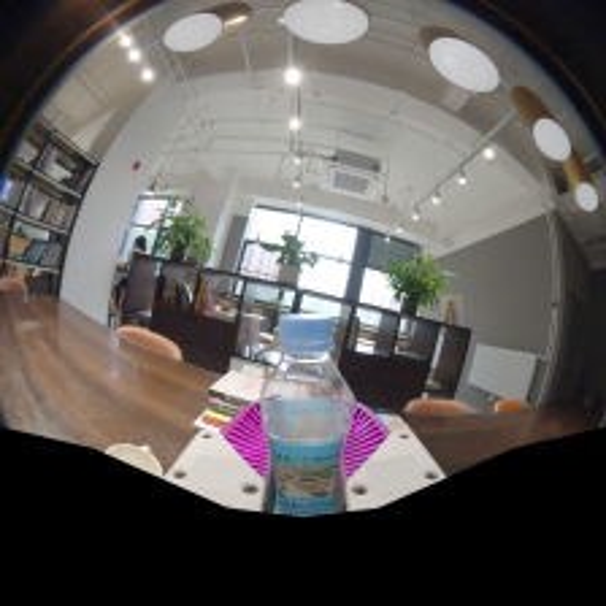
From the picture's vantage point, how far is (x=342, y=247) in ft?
20.470

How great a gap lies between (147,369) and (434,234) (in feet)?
22.161

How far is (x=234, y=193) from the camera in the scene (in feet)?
18.706

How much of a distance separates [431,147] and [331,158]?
1.825 meters

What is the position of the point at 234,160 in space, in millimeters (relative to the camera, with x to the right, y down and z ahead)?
(-1703, -3455, 4854)

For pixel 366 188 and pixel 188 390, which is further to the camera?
pixel 366 188

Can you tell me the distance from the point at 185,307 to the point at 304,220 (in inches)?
204.79

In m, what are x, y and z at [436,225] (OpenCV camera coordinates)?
(3.694, -2.120, 5.568)

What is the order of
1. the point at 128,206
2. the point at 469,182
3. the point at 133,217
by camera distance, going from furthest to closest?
1. the point at 133,217
2. the point at 469,182
3. the point at 128,206

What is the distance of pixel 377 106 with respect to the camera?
246.1 cm

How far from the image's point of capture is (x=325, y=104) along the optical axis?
268.9cm

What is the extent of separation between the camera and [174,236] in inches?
64.68

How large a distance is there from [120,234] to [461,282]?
6100 millimetres

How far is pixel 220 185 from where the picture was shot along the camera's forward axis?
547.6 centimetres

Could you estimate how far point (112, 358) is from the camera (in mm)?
563

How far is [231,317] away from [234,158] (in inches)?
190.04

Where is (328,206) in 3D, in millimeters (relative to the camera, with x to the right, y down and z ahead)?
(640, -2442, 5707)

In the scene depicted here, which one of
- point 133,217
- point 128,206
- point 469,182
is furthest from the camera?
point 133,217

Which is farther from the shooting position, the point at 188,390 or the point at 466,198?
the point at 466,198

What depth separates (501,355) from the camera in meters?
2.542

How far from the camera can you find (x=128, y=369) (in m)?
0.554

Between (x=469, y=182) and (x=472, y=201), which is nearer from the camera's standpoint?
(x=469, y=182)

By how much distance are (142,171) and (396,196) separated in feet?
17.452
